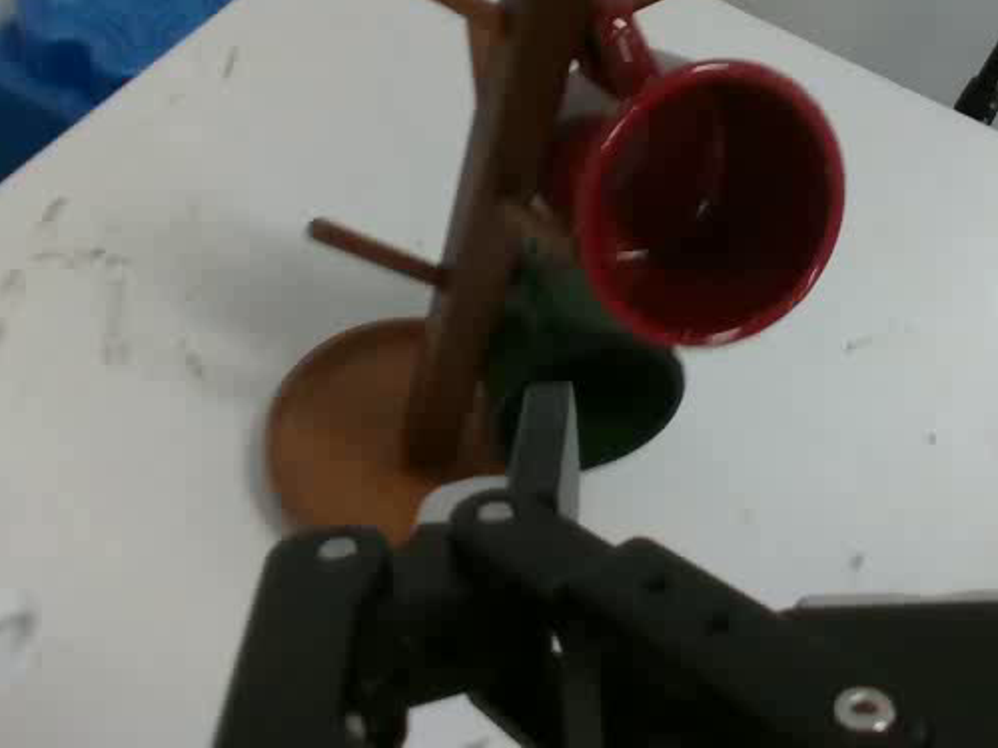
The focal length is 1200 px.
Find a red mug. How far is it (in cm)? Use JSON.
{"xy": [701, 198], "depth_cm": 46.7}
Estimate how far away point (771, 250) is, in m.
0.44
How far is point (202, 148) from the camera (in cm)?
66.5
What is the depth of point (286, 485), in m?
0.54
